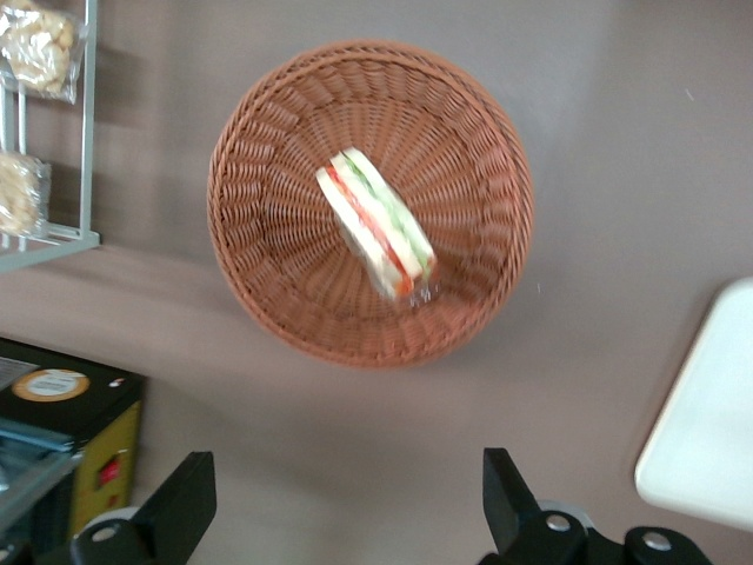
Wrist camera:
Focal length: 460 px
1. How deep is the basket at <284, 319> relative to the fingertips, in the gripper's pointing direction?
about 29.0 centimetres
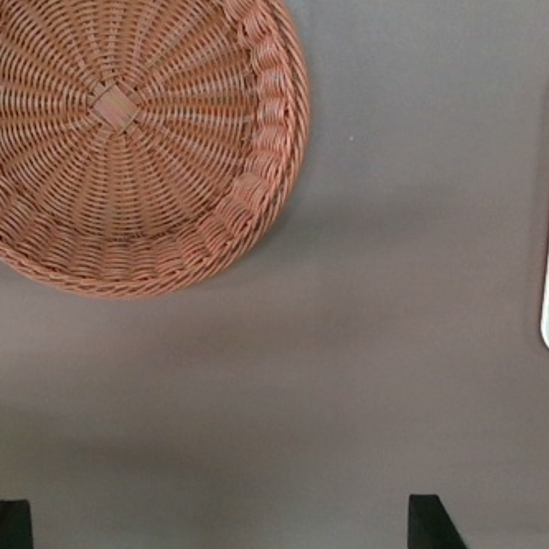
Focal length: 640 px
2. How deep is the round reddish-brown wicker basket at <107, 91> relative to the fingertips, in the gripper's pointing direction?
about 36.9 centimetres
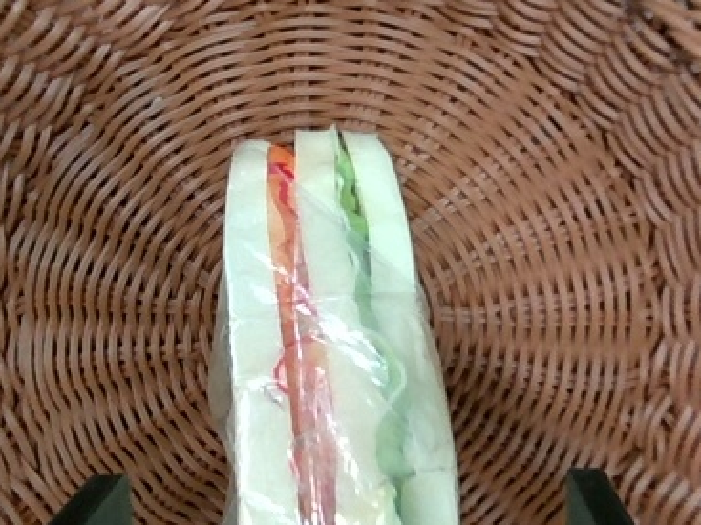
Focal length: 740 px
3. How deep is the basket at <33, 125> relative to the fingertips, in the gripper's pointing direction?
about 9.8 centimetres
